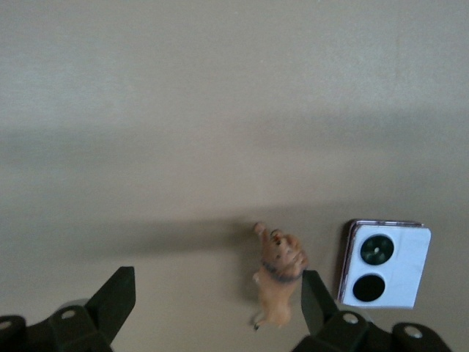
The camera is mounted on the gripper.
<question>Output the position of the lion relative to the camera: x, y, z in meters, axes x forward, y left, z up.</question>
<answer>(0.209, -0.030, -0.072)</answer>
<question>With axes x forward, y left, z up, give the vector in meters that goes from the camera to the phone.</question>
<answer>(0.257, -0.135, -0.077)</answer>
